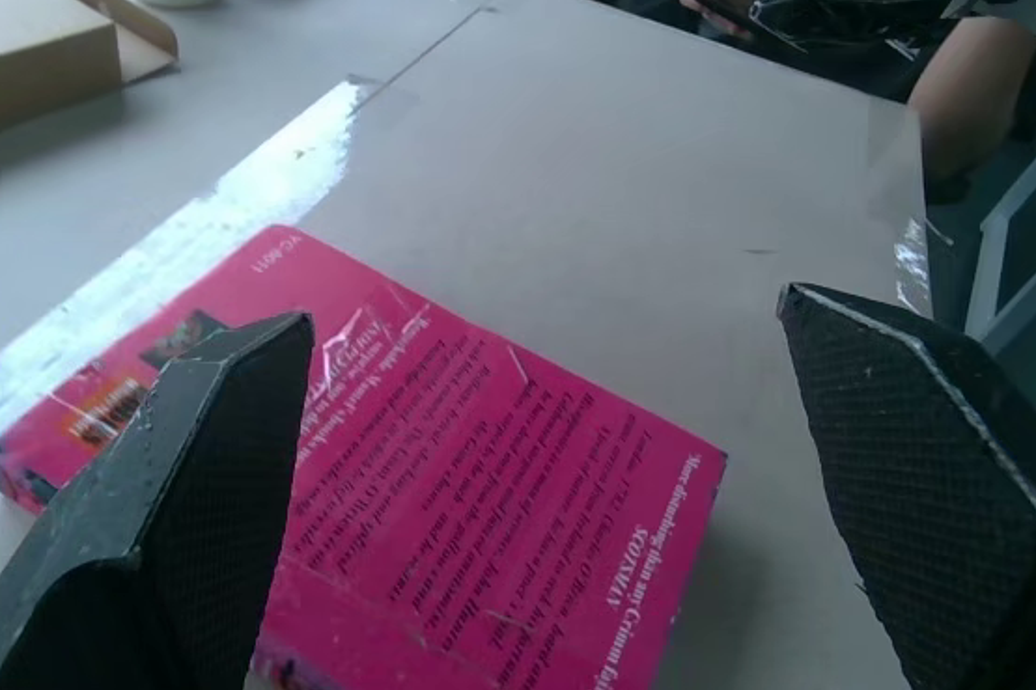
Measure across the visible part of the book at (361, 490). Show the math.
Real size ≈ 13.5 cm
Endpoints: (265, 677), (453, 314)
Size in pixels = √((453 − 265)² + (677 − 314)²) = 409 px
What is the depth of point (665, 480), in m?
0.231
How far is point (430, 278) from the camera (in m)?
0.363
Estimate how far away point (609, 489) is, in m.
0.226
